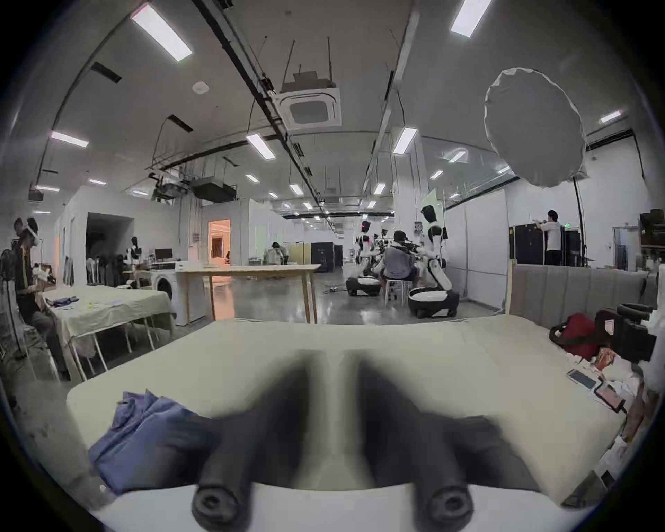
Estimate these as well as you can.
(1) The point at [354, 275] or the point at [240, 262], which one's closer?
Solution: The nearer to the camera, of the point at [240, 262] and the point at [354, 275], is the point at [354, 275].
(2) how far away is the point at [454, 175] from the camera in this shot
Solution: Relative to the camera, the point at [454, 175] sits at a depth of 21.8 feet.
(3) What's the distance to the point at [371, 284] from the camera position?
Solution: From the lens, the point at [371, 284] is about 12.4 feet away.
(4) Depth estimate for the point at [298, 187], please.
Solution: In camera coordinates, the point at [298, 187] has a depth of 23.1 feet.
(5) Please report the distance between the lens and the point at [342, 400].
Solution: From where the picture was taken, the point at [342, 400] is about 1.5 feet away.
(6) The point at [279, 203] is how far from the camera?
Solution: Measured from the camera, the point at [279, 203] is 26.5 feet away.
(7) How far is the point at [240, 262] from the point at [342, 400]?
Solution: In the real scene, the point at [240, 262] and the point at [342, 400] are separated by 23.3 feet, point to point.
